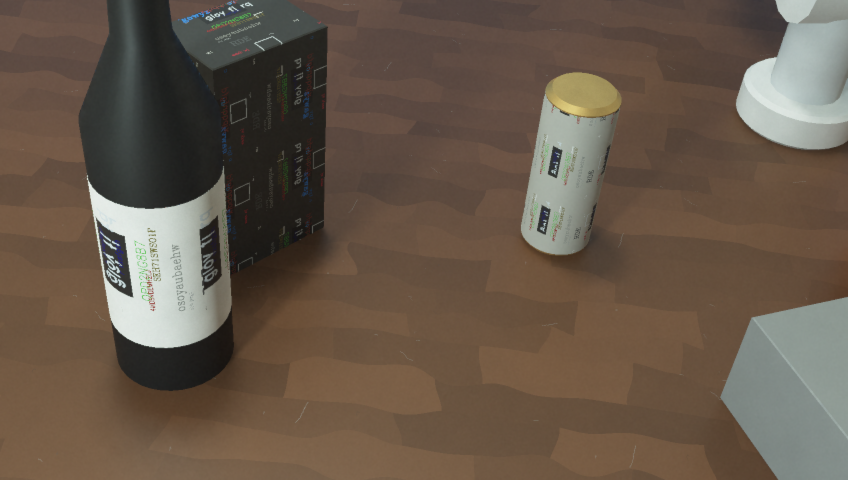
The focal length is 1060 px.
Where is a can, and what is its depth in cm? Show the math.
Pixel: (569, 162)
Endpoints: (546, 253), (588, 74)
Apparent size = sqrt((588 - 546)**2 + (253 - 74)**2) = 184 px
Real size ~ 13.9 cm
Distance = focal length * real size / apparent size = 1060 * 13.9 / 184 = 80.1 cm
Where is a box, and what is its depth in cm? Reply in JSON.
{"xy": [265, 118], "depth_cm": 69.9}
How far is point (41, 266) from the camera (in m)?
0.75
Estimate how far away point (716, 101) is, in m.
0.99
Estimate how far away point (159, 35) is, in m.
0.54
